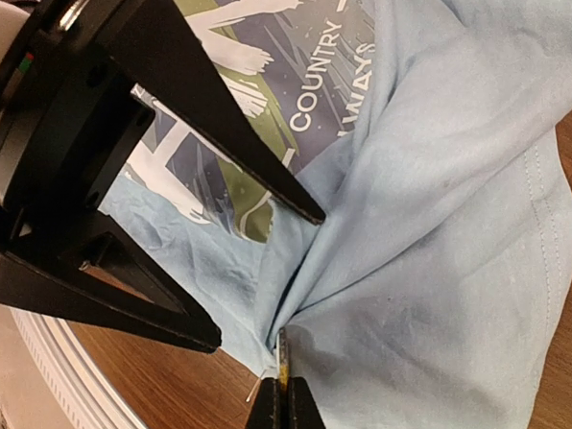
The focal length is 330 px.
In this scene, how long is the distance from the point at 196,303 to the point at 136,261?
28mm

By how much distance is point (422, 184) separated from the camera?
118 mm

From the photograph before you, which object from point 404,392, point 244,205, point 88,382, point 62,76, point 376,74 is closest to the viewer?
point 62,76

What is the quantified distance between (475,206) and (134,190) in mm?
207

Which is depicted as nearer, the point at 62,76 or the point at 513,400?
the point at 62,76

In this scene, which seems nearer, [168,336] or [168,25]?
[168,25]

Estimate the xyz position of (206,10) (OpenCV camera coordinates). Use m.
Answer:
(-0.061, -0.160, 0.215)

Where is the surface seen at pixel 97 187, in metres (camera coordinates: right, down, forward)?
(-0.075, -0.011, 0.114)

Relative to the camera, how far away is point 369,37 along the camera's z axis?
157 millimetres

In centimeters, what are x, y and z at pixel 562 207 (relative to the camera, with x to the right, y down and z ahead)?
(11.5, -0.3, 10.2)

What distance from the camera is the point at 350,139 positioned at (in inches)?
6.07

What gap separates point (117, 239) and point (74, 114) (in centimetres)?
5.9

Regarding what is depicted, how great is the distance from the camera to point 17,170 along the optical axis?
6.2 cm

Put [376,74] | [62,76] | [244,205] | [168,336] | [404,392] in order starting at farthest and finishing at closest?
[244,205] → [376,74] → [404,392] → [168,336] → [62,76]

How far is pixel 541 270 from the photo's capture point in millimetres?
103

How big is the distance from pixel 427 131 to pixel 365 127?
3.1cm

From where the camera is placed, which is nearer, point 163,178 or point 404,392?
point 404,392

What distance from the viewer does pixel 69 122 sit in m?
0.071

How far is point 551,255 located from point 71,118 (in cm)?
17.3

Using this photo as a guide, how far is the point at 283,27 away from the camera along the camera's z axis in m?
0.183

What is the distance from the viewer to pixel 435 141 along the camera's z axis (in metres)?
0.119

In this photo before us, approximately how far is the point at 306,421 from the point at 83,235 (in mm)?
94

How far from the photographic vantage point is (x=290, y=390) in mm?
82
